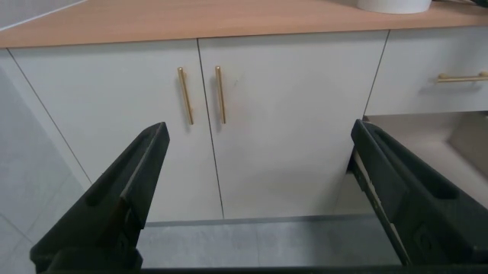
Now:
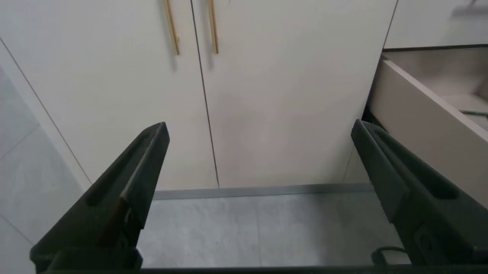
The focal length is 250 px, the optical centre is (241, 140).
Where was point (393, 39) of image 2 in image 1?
[372, 108]
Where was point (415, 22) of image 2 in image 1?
[390, 95]
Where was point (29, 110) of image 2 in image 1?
[62, 161]
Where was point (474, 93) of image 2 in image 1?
[446, 141]
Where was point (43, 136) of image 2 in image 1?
[73, 180]
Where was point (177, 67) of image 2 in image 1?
[190, 129]
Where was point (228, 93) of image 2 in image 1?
[233, 147]
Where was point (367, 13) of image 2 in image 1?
[349, 90]
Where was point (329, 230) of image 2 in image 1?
[321, 255]
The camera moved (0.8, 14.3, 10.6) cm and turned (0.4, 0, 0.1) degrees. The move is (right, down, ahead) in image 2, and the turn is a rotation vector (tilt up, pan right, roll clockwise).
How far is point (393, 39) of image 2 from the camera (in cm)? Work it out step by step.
Same point in image 1: (372, 108)
Lens distortion: small
Without the rotation = (372, 108) rotated by (-0.4, 0, -0.1) degrees = (372, 110)
Disparity in y = 110 − 39 = 71 px
Pixels from centre = 110 − 140 = -30 px
Depth = (focal length × move down − pixels from centre × move ahead) ÷ disparity = (250 × 14.3 − (-30) × 10.6) ÷ 71 = (3575 − (-318)) ÷ 71 = 3893 ÷ 71 = 54.8 cm
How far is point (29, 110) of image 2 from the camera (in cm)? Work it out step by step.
Same point in image 1: (62, 161)
Lens distortion: small
Without the rotation = (62, 161) rotated by (-0.4, 0, -0.1) degrees = (62, 163)
Disparity in y = 163 − 110 = 53 px
Pixels from centre = 163 − 140 = 23 px
Depth = (focal length × move down − pixels from centre × move ahead) ÷ disparity = (250 × 14.3 − 23 × 10.6) ÷ 53 = (3575 − 243.8) ÷ 53 = 3331.2 ÷ 53 = 62.9 cm
